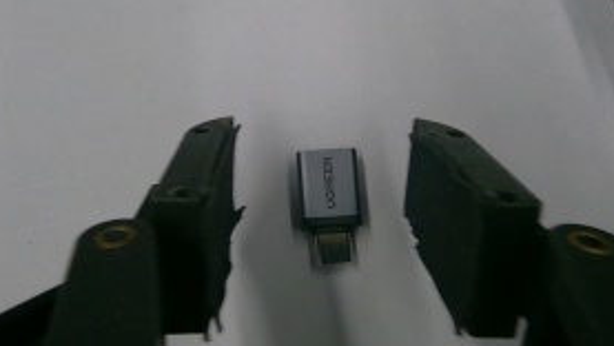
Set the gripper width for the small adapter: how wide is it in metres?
Approximately 0.014 m.
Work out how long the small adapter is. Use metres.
Approximately 0.026 m.
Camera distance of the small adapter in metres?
Approximately 0.113 m.
